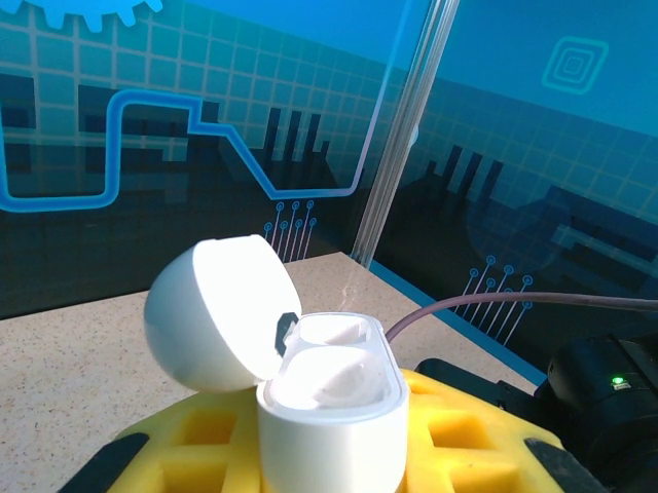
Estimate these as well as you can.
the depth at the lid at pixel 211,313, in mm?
That's 57mm.
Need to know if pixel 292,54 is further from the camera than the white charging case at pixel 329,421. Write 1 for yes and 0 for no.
1
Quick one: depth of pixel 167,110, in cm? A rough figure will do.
Approximately 52cm.
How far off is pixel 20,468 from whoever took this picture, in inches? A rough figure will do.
That's 14in.
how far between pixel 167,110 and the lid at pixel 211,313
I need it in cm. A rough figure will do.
roughly 53cm
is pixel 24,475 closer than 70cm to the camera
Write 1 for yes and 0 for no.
1
